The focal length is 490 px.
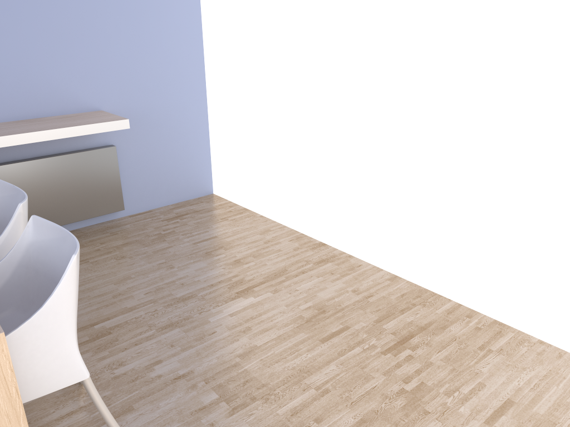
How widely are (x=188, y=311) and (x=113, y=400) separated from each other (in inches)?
26.9

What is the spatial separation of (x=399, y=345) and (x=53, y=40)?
285 cm

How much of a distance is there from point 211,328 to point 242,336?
175 millimetres

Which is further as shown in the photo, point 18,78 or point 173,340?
point 18,78

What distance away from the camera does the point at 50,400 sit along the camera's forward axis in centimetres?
201

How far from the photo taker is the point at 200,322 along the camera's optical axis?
8.26 ft

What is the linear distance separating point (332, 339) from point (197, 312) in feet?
2.40

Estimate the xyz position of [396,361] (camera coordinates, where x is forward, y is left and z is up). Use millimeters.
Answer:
(2219, -499, -664)

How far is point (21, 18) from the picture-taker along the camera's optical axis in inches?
121

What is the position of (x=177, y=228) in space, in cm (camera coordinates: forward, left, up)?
(367, 80, -11)

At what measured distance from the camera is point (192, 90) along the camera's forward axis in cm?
398

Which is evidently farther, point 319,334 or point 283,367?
point 319,334

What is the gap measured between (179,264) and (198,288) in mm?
346

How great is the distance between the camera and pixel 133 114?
3715 mm

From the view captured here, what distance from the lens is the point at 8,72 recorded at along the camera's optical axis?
123 inches

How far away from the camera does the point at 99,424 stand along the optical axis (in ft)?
6.19

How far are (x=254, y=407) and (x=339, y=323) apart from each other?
0.70m

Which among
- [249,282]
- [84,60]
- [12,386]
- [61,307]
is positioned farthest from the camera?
[84,60]

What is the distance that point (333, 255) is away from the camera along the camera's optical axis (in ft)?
10.6

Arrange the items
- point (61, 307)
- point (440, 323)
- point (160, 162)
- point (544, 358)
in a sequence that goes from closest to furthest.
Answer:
point (61, 307), point (544, 358), point (440, 323), point (160, 162)

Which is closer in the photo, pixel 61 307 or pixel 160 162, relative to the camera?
pixel 61 307

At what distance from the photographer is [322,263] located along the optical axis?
10.2 ft

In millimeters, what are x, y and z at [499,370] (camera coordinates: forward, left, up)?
(2155, -937, -684)
